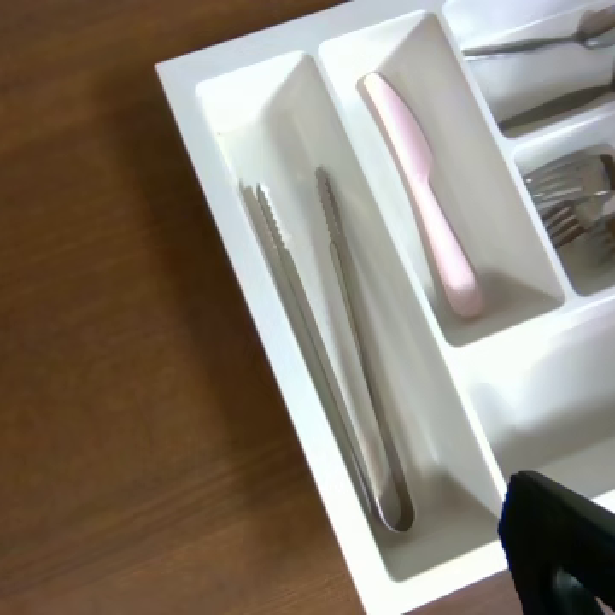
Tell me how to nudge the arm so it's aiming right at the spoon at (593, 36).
Right by 246 mm, up by 74 mm
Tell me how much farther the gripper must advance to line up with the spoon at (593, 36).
Roughly 361 mm
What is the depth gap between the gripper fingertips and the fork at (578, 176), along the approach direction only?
Roughly 297 mm
